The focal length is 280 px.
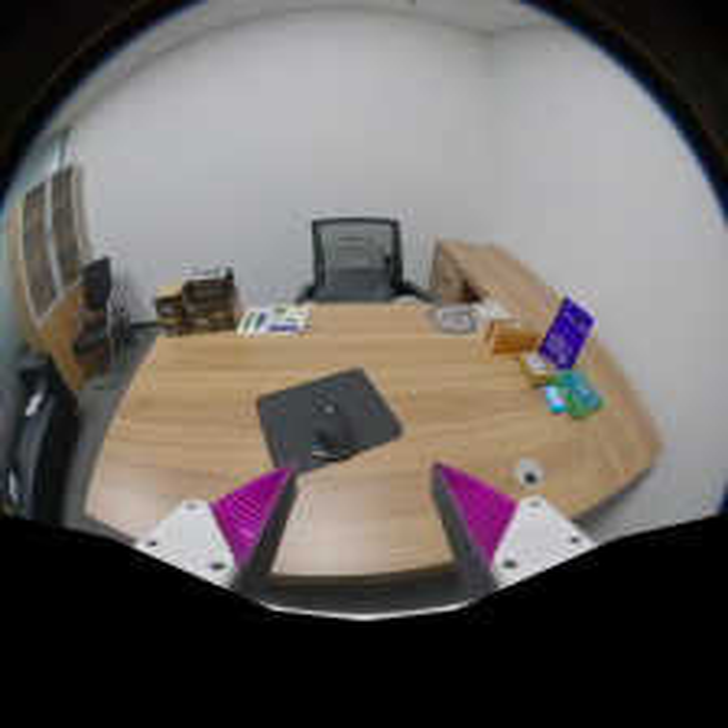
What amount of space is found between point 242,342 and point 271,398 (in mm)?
235

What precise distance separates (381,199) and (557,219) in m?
1.10

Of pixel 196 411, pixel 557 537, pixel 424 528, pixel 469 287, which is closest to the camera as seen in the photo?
pixel 557 537

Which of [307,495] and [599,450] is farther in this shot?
[599,450]

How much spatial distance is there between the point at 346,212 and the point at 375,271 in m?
0.76

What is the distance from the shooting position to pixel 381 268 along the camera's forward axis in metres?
1.22

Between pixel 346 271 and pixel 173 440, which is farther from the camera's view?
pixel 346 271

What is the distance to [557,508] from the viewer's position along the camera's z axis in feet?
1.31

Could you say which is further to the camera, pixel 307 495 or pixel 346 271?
pixel 346 271

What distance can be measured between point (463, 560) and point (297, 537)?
15.07 inches

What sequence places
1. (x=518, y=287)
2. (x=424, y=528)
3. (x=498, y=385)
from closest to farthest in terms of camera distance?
(x=424, y=528), (x=498, y=385), (x=518, y=287)

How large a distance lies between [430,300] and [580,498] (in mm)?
1002

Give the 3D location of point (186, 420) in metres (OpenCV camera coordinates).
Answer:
(-0.387, 0.127, 0.524)

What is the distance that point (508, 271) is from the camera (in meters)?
1.25

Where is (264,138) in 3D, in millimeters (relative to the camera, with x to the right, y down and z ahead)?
(-622, -1401, 1261)

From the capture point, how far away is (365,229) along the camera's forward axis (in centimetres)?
125.6

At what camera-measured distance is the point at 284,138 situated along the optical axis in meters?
1.28

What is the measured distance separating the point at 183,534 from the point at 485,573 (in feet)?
0.34

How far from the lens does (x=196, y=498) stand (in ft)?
1.31

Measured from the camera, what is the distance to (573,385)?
0.61 m

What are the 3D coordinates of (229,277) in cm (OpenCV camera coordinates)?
(-36.6, -23.0, 68.5)

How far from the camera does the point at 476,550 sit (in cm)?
7.5

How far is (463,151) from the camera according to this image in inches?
55.32
